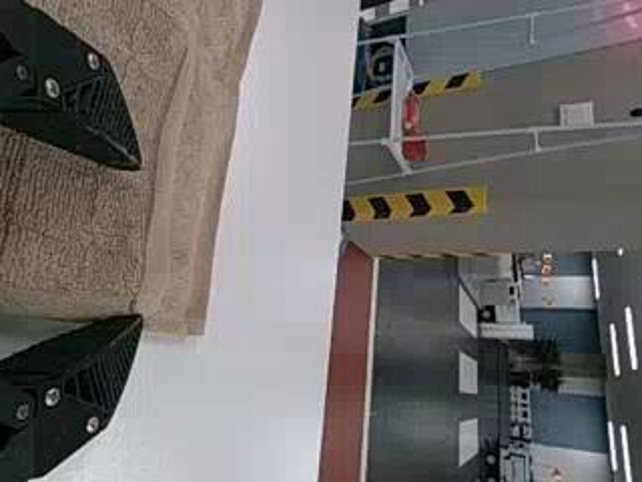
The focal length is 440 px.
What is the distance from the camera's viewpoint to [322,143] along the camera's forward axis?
15.57 inches

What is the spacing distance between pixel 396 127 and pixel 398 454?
8.577 ft

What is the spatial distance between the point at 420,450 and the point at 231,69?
14.097 feet

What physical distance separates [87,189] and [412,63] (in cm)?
228.9

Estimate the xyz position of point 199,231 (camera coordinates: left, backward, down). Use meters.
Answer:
(0.068, -0.241, -0.005)

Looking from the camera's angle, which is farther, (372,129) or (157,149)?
(372,129)

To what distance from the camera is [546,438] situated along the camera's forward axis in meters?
11.983

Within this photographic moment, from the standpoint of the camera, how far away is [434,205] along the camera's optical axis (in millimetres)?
2072

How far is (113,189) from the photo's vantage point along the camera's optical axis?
0.616ft

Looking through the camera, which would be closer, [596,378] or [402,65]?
[402,65]

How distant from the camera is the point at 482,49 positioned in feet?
6.773

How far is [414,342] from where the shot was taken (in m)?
3.961

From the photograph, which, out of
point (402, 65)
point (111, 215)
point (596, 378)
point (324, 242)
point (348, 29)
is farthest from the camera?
point (596, 378)

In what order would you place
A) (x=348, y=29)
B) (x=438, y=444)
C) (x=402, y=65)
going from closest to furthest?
(x=348, y=29)
(x=402, y=65)
(x=438, y=444)

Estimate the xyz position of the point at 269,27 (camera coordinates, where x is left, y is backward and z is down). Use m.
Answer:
(0.039, -0.327, -0.162)

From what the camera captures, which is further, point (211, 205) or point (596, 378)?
point (596, 378)

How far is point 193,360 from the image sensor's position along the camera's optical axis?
0.779 ft

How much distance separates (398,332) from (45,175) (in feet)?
11.458

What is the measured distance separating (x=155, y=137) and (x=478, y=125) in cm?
209.0

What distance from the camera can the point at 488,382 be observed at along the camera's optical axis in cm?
880.8

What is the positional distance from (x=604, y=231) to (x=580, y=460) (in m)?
12.279

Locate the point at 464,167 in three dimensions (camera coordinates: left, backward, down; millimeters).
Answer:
(-649, -2015, -334)

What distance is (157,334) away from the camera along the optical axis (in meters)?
0.215
